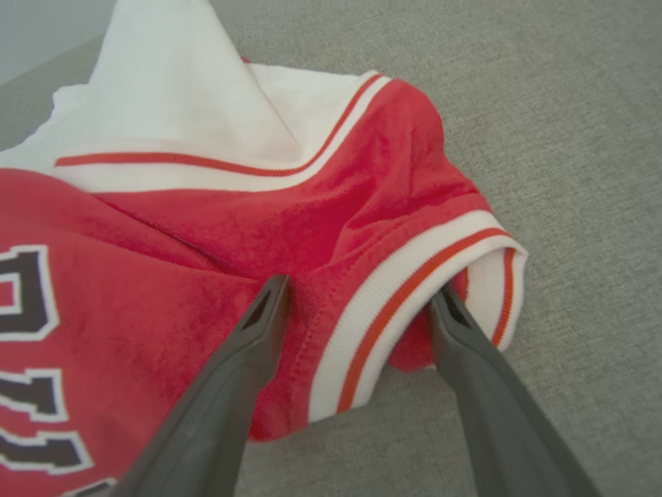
**Question:** How much distance separates the camera from the garment near [201, 228]? Reply in plain English.
**Answer:** Seen from the camera, the garment near [201, 228] lies at a depth of 123 mm.

**Question:** The garment near [201, 228] and the spot at [518, 143]: distance? Reply in plain English.
**Answer:** Between the garment near [201, 228] and the spot at [518, 143], the distance is 121 mm.

**Question:** In this picture, how far from the camera is the spot at [518, 143]? Reply in plain English.
**Answer:** The distance from the camera to the spot at [518, 143] is 125 mm.

**Question:** Is the spot at [555, 135] located more distant from the camera compared to the spot at [658, 288]?
**Answer:** yes

**Question:** Which is nearest the camera out of the spot at [353, 29] and the spot at [650, 164]? Reply in plain English.
**Answer:** Weighing the spot at [353, 29] against the spot at [650, 164] for camera distance, the nearer is the spot at [650, 164].

**Question:** Tell me the distance from the viewpoint to the spot at [653, 128]. Reply in plain English.
**Answer:** The image puts the spot at [653, 128] at a depth of 113 mm.

